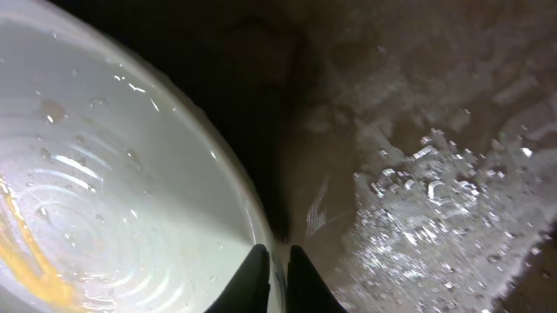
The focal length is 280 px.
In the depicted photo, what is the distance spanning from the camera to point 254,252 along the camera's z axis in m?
0.08

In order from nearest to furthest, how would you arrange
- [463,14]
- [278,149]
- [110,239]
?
[463,14], [278,149], [110,239]

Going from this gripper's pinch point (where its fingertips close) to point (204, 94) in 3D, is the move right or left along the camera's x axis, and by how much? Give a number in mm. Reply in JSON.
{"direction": "left", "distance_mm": 23}

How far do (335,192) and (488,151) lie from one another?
0.155 ft

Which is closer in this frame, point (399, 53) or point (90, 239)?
point (399, 53)

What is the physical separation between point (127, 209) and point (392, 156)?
101 millimetres

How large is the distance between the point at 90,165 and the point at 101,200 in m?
0.01

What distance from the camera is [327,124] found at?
3.47 inches

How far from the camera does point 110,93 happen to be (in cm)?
9.4

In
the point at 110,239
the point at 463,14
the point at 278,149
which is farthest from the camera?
the point at 110,239

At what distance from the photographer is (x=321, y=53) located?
8.0 centimetres

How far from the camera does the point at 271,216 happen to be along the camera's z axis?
10.4 centimetres

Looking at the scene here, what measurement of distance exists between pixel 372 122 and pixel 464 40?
31 mm

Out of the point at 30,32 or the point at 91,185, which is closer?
the point at 30,32

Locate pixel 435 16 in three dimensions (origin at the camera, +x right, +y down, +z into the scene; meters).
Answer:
(0.041, -0.036, 0.072)

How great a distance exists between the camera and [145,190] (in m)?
0.11

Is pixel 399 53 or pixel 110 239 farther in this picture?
pixel 110 239

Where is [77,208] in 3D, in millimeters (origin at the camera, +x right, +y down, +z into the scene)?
(-81, 22, 115)

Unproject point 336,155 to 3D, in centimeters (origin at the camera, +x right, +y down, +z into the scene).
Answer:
(2.0, 0.0, 9.2)

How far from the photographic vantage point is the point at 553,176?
82 mm

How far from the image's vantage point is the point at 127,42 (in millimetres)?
86

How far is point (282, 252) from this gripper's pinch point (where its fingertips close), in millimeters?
16

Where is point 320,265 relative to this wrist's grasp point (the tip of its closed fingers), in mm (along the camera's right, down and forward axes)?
(18, 9, 17)

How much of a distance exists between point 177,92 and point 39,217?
0.289ft

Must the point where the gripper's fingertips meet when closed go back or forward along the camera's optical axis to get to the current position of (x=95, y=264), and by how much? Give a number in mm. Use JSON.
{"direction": "forward", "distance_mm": 29}

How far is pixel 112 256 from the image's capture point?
0.398ft

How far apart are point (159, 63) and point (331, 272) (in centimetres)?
9.9
